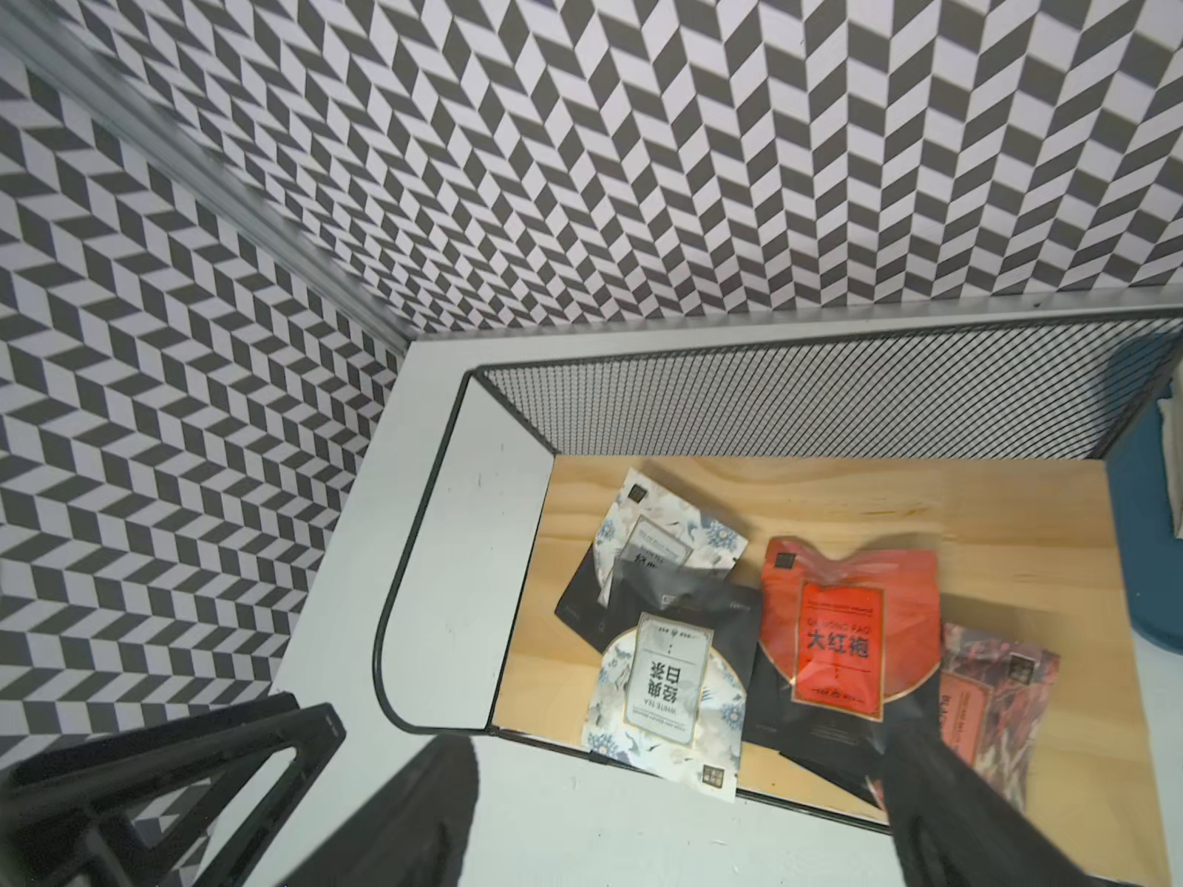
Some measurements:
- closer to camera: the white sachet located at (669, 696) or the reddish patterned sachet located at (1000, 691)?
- The reddish patterned sachet.
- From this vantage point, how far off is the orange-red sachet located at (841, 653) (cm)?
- 21.6 centimeters.
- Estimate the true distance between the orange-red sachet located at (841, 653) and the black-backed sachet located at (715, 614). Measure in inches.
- 2.2 inches.
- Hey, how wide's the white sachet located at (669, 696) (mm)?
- 72 millimeters.
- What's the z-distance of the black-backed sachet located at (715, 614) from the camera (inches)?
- 9.5 inches.
